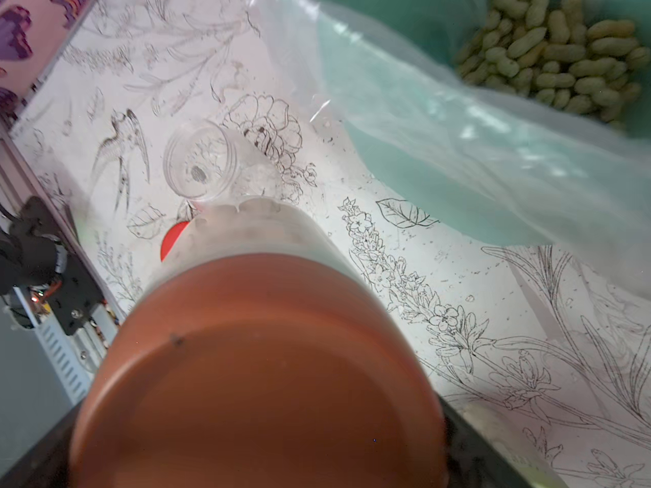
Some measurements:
(1) How far does the camera sit from the point at [501, 327] in millimetres?
Solution: 335 millimeters
(2) I want to know how far the point at [74, 218] is from the camera. In millimetres, please.
Solution: 429 millimeters
(3) How far away from the viewer does the point at [516, 376] sit in millimetres?
Solution: 332 millimeters
(4) Which sits closer to the camera, the point at [84, 273] or the point at [455, 436], in this frame?
Solution: the point at [455, 436]
(5) Report the depth value at the point at [68, 187]. In millimetres, please.
Solution: 434 millimeters
(6) So how far away from us is the point at [51, 186] in this picture in millimetres?
Solution: 440 millimeters
